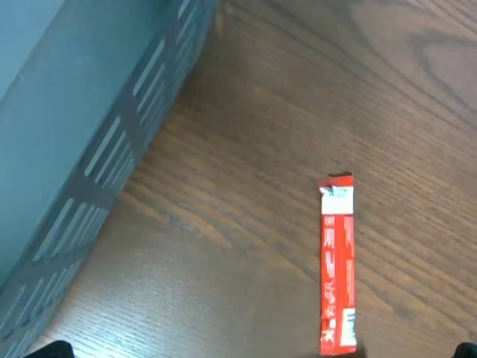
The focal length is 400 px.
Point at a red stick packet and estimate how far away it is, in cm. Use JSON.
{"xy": [336, 187], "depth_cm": 35.9}
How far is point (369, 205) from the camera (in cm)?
37.1
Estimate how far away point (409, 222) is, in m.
0.378
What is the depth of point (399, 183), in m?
0.378
